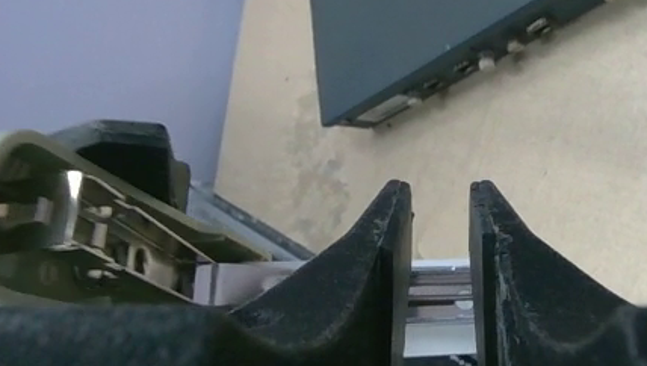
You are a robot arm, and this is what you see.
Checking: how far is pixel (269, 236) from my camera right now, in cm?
63.8 cm.
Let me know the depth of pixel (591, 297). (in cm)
7.9 cm.
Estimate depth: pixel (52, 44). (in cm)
67.8 cm.
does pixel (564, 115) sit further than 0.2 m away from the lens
Yes.
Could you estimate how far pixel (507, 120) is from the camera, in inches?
15.5 in.
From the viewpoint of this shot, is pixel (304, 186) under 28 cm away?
No.
